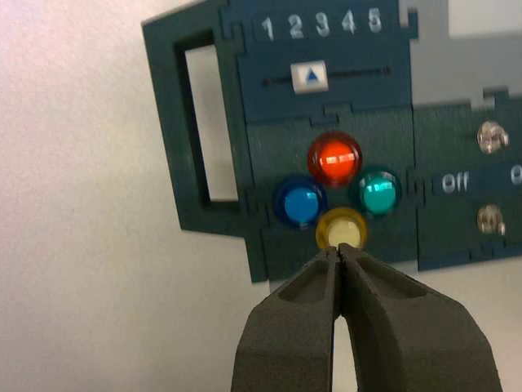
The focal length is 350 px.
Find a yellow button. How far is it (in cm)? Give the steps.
Position in the image: (340, 229)
Edge pixels: (316, 227), (366, 227)
Apparent size = 366 - 316 = 50 px
Physical size ≈ 3.1 cm
Depth = focal length × physical size / apparent size = 350 × 3.1 / 50 = 21.7 cm
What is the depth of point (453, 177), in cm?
22.4
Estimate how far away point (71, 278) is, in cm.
30.0
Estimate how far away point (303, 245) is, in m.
0.22
